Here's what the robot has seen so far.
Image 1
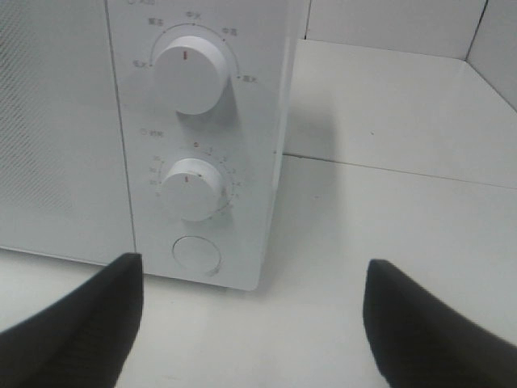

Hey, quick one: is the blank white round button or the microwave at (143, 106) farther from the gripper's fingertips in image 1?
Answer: blank white round button
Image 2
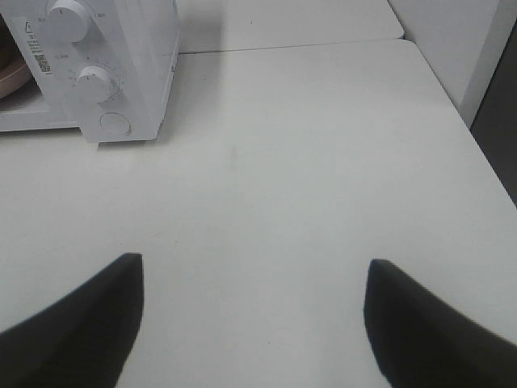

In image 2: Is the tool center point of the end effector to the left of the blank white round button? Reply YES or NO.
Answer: NO
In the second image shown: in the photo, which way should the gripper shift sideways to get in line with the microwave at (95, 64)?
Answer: left
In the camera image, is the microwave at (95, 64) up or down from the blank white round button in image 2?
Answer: up
